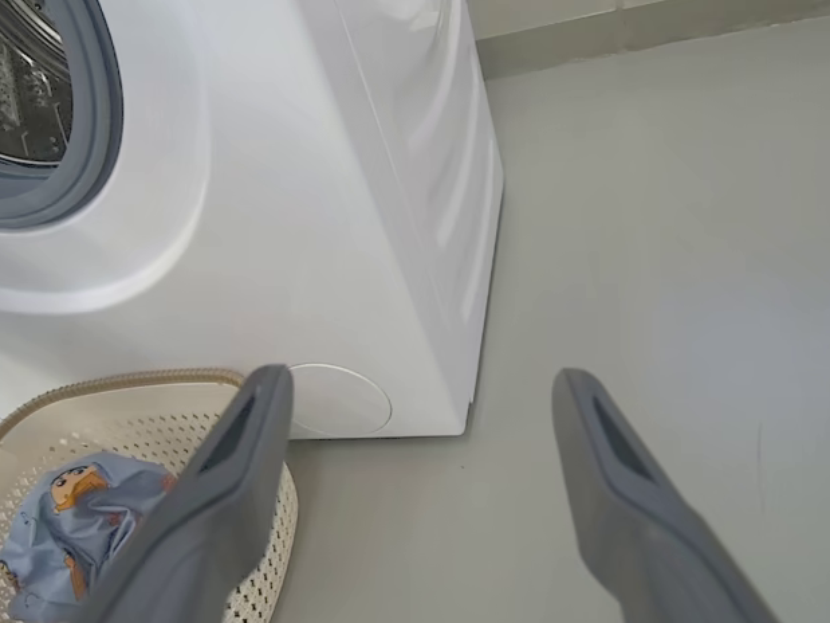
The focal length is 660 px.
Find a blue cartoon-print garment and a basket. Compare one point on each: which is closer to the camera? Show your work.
Blue cartoon-print garment: pixel (83, 509), depth ≈ 50.0 cm
Basket: pixel (142, 415), depth ≈ 59.7 cm
Depths: 50.0 < 59.7
Closer: blue cartoon-print garment
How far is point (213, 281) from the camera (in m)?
0.480
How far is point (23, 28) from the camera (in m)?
0.612
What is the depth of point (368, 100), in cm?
41.0
